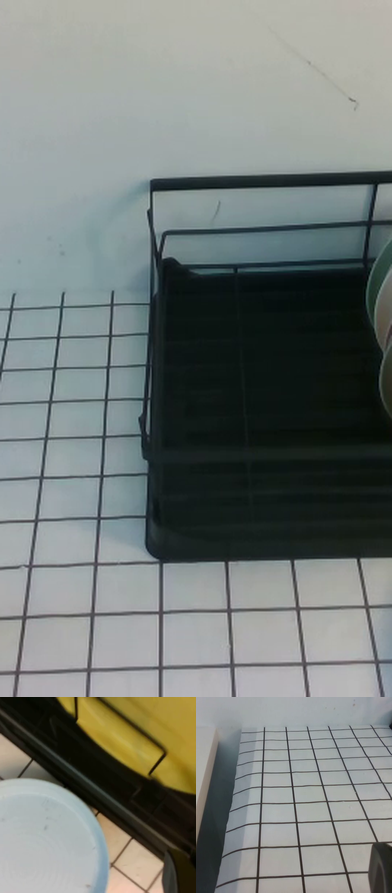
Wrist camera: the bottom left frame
Give me the depth of the spot at pixel x=62, y=716. Answer in a sentence.
I'd say 11.8in.
Estimate the distance from the camera to the plate at x=26, y=839. Tell me briefly.
Roughly 11.7in from the viewpoint.
What distance separates the spot at pixel x=187, y=802 from the camera? Answer in a sentence.
Its depth is about 11.7in.
The spot at pixel x=75, y=790 — depth? Tell me briefly.
Roughly 12.1in from the viewpoint.
How far is the spot at pixel x=75, y=790 from the spot at pixel x=24, y=850? Tell me briefly.
3.8in
